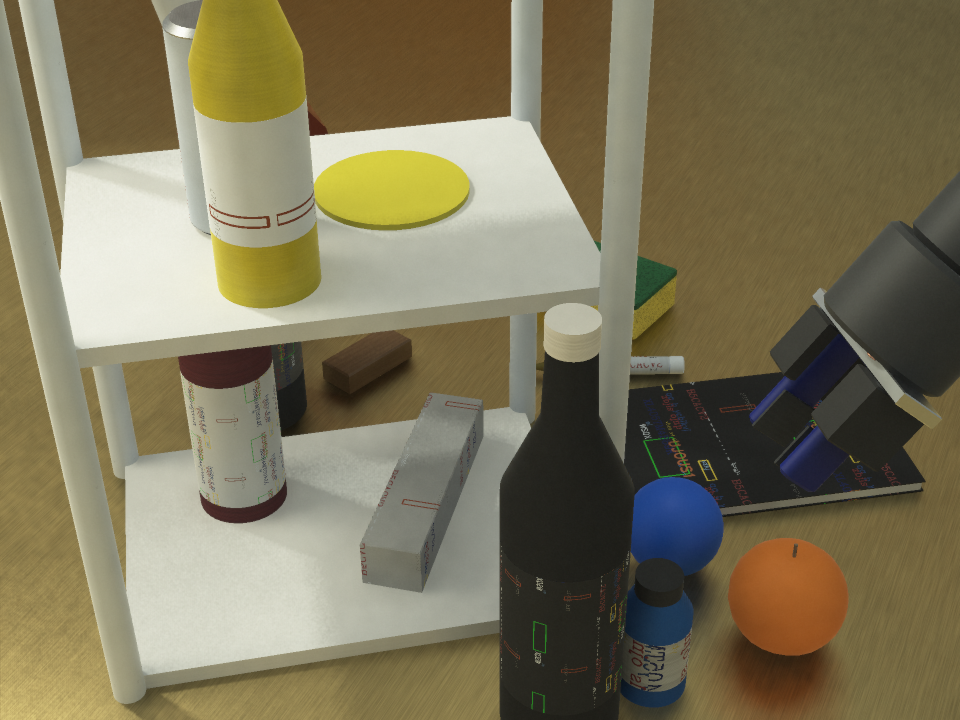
**Question:** Tell me the distance from the viewpoint to the block @ 366,360.
[a] 190.8 inches
[b] 94.8 inches
[c] 47.1 inches
[d] 383.9 inches
**Answer:** c

**Question:** Tell me the distance from the viewpoint to the bottle @ 565,542.
[a] 30.7 inches
[b] 18.3 inches
**Answer:** a

**Question:** Tell me the distance from the viewpoint to the coaster @ 391,190.
[a] 179.1 inches
[b] 104.8 inches
[c] 35.9 inches
[d] 61.3 inches
**Answer:** c

**Question:** Tell me the distance from the viewpoint to the spot at 118,373.
[a] 63.0 inches
[b] 27.3 inches
[c] 41.5 inches
**Answer:** c

**Question:** Tell me the distance from the viewpoint to the spot at 767,229.
[a] 179.3 inches
[b] 99.7 inches
[c] 55.5 inches
**Answer:** c

**Question:** Tell me the distance from the viewpoint to the spot at 688,321.
[a] 23.1 inches
[b] 50.3 inches
[c] 109.6 inches
[d] 10.6 inches
**Answer:** b

**Question:** depth from camera for the spot at 415,478
[a] 19.5 inches
[b] 40.4 inches
**Answer:** b

